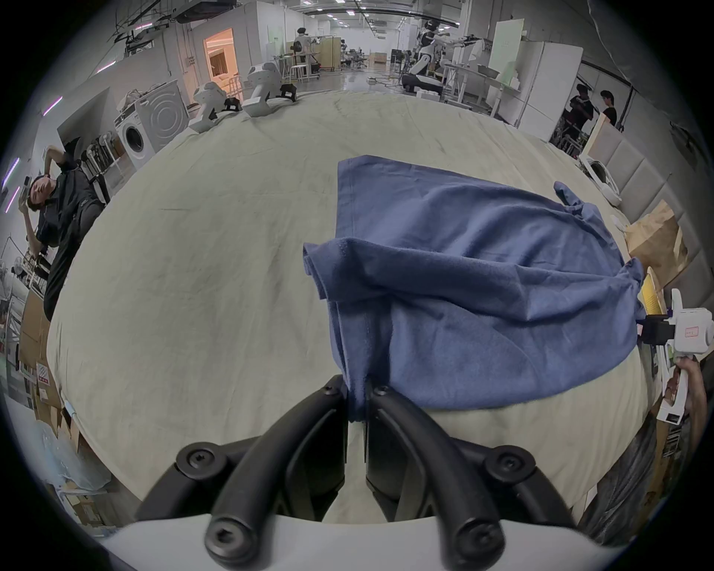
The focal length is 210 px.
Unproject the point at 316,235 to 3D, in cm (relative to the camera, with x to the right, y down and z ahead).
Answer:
(-4.1, -5.2, 20.7)

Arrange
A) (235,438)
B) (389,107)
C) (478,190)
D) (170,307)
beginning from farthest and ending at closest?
(389,107)
(478,190)
(170,307)
(235,438)

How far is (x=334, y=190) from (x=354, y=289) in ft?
0.540

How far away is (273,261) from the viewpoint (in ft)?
0.621

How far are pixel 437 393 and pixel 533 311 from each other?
0.115 m

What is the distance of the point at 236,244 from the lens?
20.0 cm

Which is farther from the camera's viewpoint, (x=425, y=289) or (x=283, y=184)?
(x=283, y=184)

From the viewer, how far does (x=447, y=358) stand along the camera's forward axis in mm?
135

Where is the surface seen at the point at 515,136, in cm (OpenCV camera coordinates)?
(59.0, -55.9, 50.4)

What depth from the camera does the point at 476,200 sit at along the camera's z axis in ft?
0.714

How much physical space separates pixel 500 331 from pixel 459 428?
0.085m

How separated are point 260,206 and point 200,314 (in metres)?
0.144

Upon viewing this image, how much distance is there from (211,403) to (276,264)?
136mm

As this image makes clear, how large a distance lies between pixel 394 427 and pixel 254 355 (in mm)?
125

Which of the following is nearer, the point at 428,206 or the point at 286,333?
the point at 286,333

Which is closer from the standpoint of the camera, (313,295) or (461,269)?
(461,269)

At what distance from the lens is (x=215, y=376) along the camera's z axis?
0.136 metres

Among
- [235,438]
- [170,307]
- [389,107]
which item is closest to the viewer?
[235,438]

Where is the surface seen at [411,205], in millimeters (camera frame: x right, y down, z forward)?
(58, -88, 213)

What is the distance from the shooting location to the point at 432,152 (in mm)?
320

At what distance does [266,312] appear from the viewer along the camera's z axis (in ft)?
0.541

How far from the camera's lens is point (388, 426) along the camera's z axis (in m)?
0.070

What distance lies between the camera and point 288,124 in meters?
0.389
